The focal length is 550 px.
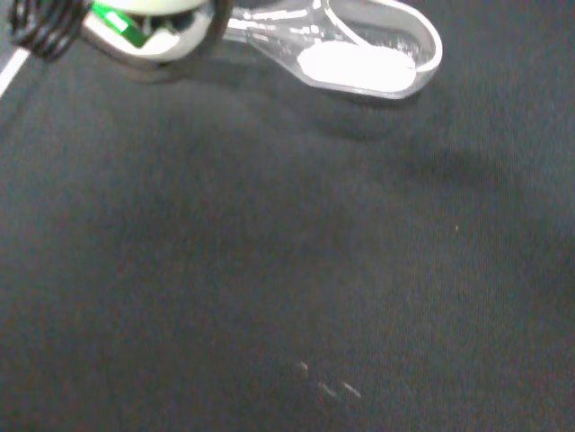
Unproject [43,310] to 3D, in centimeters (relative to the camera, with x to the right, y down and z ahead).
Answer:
(-7.3, 2.8, 16.4)

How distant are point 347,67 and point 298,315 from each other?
10.0 cm

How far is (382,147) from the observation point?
19.8 centimetres

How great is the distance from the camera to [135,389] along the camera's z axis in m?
0.15

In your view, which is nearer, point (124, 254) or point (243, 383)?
point (243, 383)

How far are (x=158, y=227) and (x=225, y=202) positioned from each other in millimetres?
23

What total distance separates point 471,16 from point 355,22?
0.06 meters

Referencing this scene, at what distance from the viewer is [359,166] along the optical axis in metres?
0.19

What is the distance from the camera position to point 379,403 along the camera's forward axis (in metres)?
0.15

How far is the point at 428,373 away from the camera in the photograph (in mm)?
155

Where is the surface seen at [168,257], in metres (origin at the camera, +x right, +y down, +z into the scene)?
(-0.038, 0.013, 0.173)

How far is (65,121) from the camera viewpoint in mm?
202

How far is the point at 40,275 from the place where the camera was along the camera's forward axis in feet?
0.56

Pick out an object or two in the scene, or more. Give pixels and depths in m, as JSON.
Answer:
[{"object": "weighing funnel", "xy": [360, 54], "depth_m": 0.209}]

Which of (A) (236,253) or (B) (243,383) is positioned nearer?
(B) (243,383)

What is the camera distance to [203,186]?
18.8 centimetres

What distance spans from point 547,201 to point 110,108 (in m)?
0.16

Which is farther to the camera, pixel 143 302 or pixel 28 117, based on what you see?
pixel 28 117
